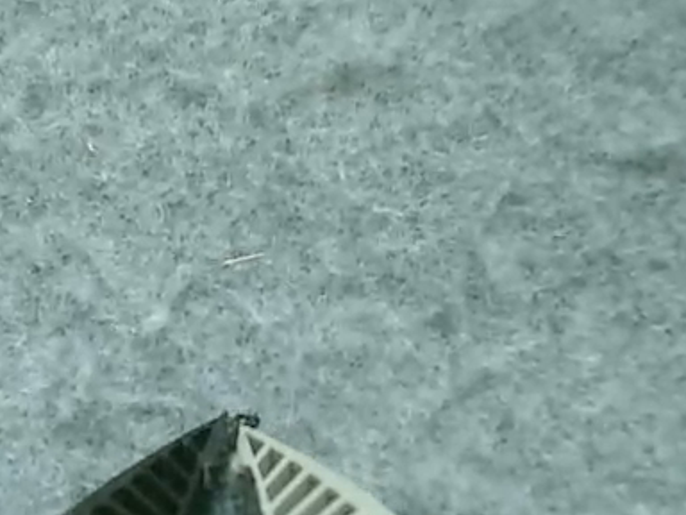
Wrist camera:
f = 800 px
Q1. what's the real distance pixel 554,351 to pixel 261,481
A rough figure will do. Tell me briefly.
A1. roughly 2 inches

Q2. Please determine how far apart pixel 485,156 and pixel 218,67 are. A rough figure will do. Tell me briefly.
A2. That's roughly 2 inches.

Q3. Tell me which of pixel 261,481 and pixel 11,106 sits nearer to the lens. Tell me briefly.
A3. The nearer one is pixel 261,481.

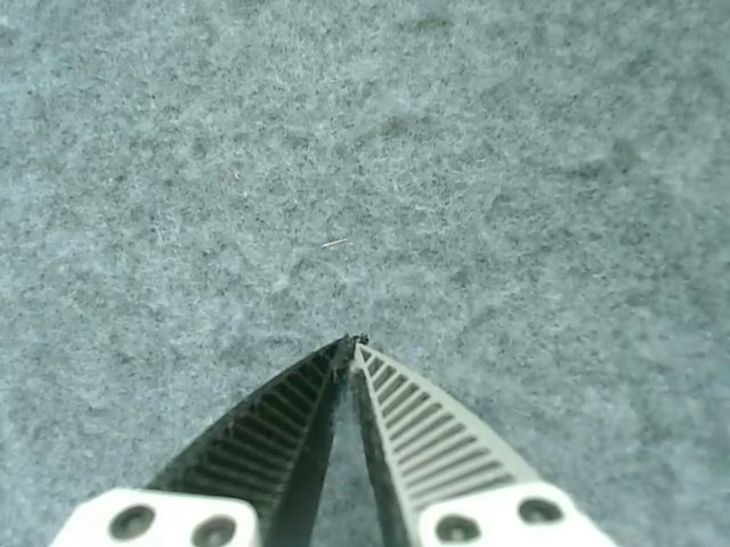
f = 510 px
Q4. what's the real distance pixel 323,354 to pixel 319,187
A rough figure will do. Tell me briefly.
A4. roughly 2 inches

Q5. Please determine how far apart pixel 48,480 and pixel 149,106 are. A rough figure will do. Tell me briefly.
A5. That's roughly 4 inches.

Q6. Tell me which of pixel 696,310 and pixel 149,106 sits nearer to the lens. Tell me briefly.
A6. The nearer one is pixel 696,310.

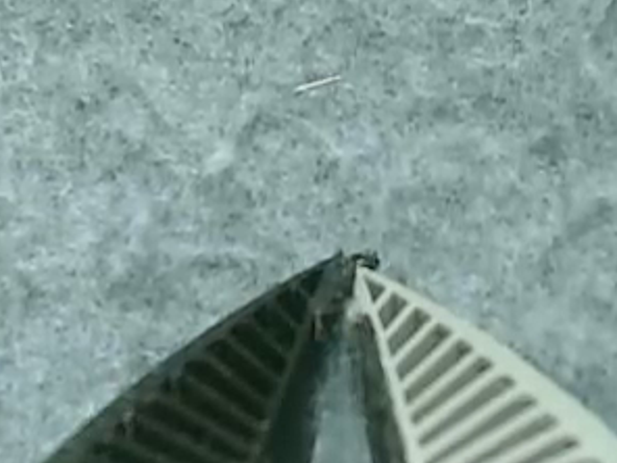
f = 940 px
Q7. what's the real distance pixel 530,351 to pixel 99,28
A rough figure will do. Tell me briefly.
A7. roughly 3 inches

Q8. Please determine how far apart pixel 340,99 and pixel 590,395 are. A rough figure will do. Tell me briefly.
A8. That's roughly 2 inches.

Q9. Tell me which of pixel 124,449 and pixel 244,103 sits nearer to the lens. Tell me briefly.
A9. The nearer one is pixel 124,449.

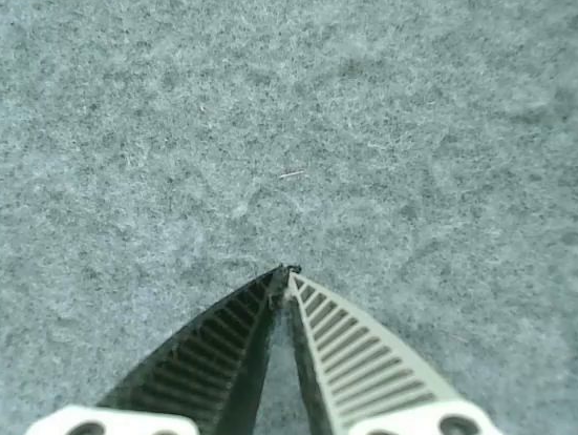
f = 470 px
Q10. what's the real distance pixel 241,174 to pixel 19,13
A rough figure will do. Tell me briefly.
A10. roughly 4 inches

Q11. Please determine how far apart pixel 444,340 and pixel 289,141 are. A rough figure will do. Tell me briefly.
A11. That's roughly 3 inches.

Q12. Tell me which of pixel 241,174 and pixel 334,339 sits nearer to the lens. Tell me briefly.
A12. The nearer one is pixel 334,339.

